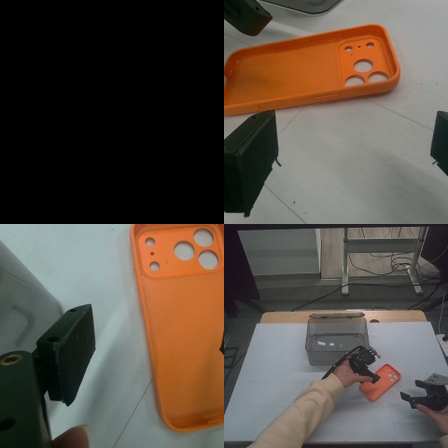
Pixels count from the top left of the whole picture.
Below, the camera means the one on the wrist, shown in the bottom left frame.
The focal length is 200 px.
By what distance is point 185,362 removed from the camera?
13.7 cm

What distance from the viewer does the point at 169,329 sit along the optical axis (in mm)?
141

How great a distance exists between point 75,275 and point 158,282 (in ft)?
0.20

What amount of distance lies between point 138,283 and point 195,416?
10.1 centimetres

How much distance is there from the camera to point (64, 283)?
0.16 m

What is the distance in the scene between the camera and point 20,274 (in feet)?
0.31

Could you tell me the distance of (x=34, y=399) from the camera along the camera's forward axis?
0.06m

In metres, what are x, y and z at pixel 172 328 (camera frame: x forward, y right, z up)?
(0.141, 0.043, 0.006)

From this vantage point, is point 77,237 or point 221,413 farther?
point 77,237

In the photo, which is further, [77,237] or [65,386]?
[77,237]

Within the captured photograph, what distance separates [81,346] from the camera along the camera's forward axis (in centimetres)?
9.6

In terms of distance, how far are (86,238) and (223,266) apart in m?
0.11

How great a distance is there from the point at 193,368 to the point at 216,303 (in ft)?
0.17

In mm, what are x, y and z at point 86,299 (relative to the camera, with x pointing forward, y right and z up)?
(153, -18, 26)

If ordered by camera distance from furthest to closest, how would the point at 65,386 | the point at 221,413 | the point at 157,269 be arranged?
the point at 157,269 → the point at 221,413 → the point at 65,386

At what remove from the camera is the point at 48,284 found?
0.16 metres

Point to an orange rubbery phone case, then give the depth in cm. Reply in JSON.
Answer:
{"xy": [195, 331], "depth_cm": 14.0}

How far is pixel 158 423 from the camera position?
0.14 m
